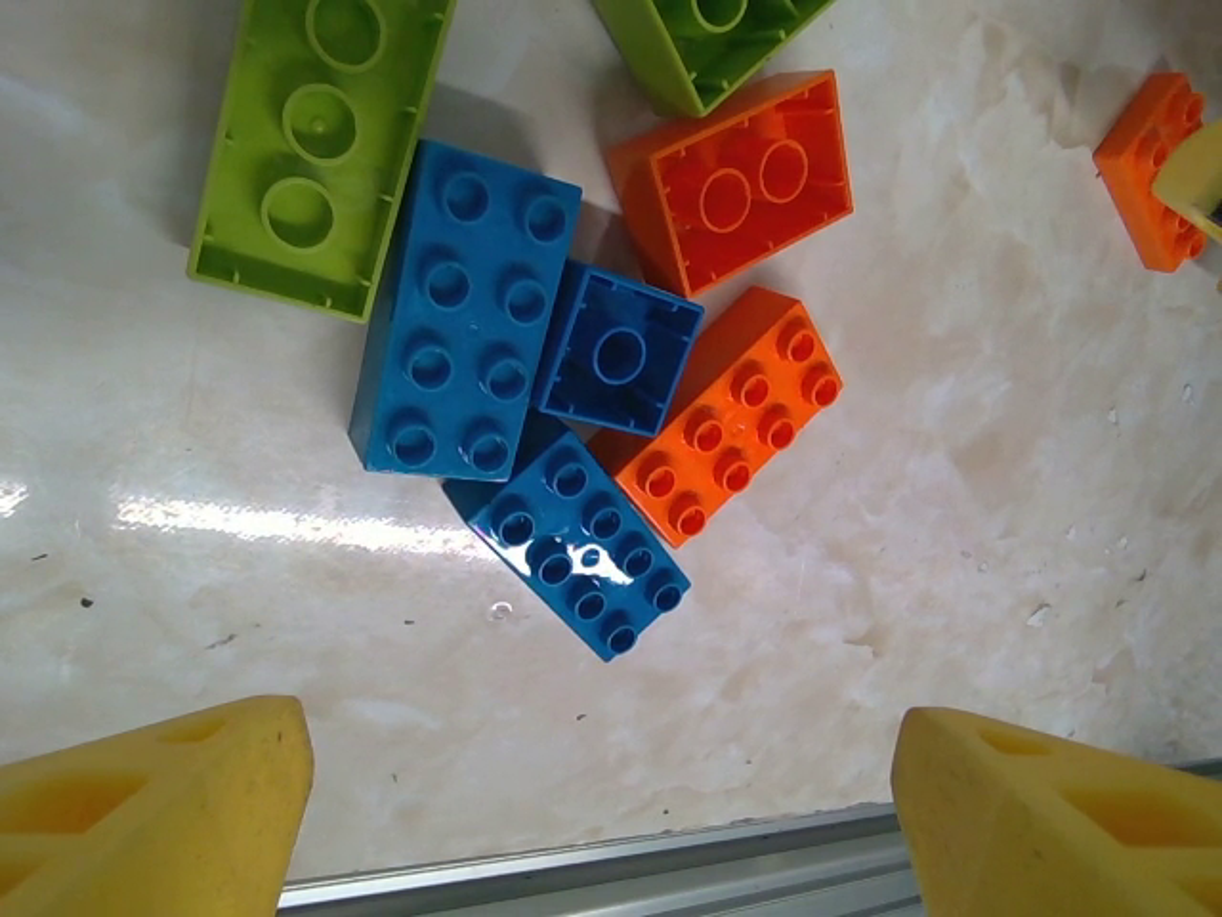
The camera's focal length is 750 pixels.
In reality, the blue brick @ column 485, row 228 is 1.3 in wide.
Of the small orange studded plastic brick @ column 760, row 373 and the blue brick @ column 485, row 228, nearest the camera position is the blue brick.
The lime green lego @ column 329, row 90 appears at a camera distance of 5.0 in.
The estimated length of the blue brick @ column 485, row 228 is 2.4 in.
